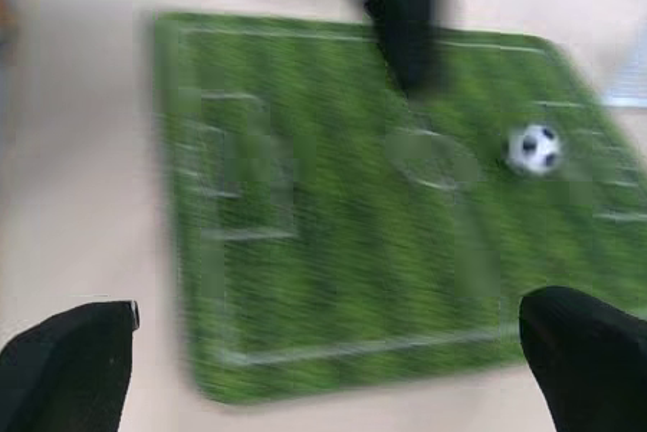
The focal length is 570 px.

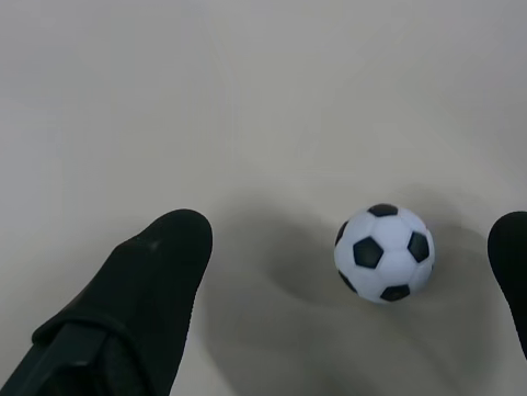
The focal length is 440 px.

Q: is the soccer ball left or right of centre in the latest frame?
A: right
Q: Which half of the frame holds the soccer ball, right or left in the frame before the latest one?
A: right
